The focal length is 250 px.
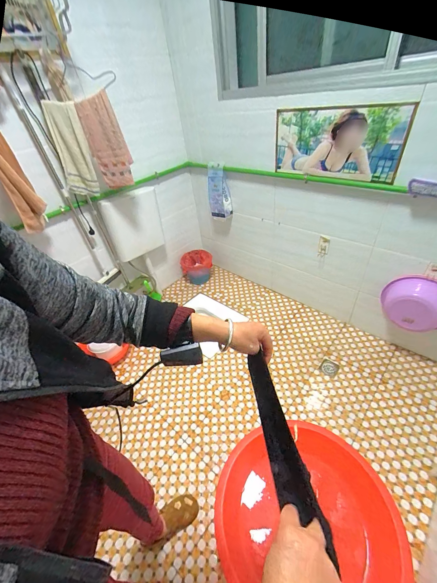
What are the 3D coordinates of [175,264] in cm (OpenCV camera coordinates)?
(-37.0, -23.6, 214.7)

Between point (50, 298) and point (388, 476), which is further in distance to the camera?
point (388, 476)

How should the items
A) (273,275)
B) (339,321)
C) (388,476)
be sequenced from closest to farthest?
(388,476), (339,321), (273,275)

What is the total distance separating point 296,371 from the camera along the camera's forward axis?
142.8 centimetres

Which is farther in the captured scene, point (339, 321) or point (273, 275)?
point (273, 275)

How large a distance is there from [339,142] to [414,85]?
30.6 centimetres

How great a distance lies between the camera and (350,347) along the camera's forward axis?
1502 millimetres

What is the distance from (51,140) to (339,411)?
1.917 metres

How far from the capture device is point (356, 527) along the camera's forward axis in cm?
90.1

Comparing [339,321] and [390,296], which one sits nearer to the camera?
[390,296]

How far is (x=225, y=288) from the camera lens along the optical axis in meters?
2.014

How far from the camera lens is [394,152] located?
0.993 m

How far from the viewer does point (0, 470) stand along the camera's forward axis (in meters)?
0.164

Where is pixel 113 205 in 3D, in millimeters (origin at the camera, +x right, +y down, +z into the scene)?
(-619, -505, 1467)

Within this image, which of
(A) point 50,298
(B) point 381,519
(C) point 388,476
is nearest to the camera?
(A) point 50,298

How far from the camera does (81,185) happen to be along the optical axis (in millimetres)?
1311

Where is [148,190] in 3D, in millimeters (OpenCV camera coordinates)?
(-444, -646, 1584)

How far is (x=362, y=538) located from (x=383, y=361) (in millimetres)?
833

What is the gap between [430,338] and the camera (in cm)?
133.9

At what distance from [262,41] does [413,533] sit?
2065mm

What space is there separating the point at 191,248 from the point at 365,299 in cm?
133.5

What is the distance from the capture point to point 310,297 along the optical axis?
1.757m

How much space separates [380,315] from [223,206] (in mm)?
1207
